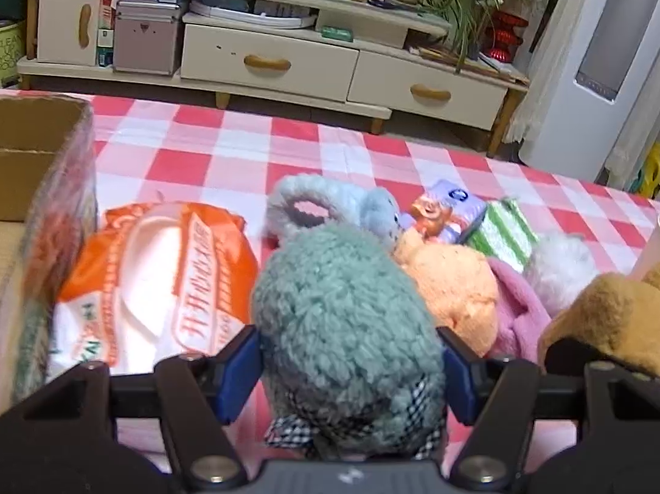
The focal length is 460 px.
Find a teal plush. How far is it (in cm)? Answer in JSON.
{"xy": [350, 342], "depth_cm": 11.0}
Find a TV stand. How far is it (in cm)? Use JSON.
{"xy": [370, 76], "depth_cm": 133.5}
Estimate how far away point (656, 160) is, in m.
1.646
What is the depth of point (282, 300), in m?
0.120
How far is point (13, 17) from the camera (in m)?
1.082
